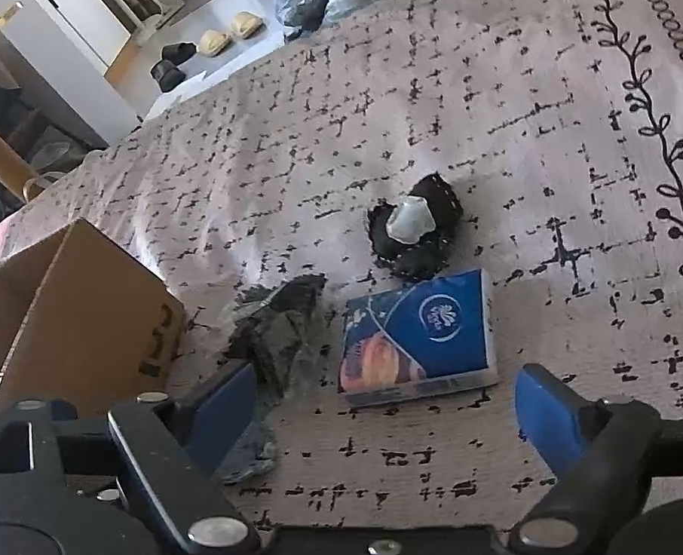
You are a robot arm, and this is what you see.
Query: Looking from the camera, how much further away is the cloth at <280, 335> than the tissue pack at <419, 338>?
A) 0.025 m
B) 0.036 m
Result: B
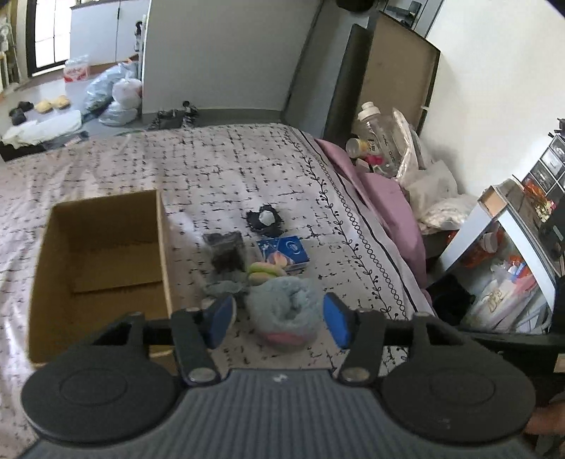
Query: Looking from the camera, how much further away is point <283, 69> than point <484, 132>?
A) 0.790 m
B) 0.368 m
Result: A
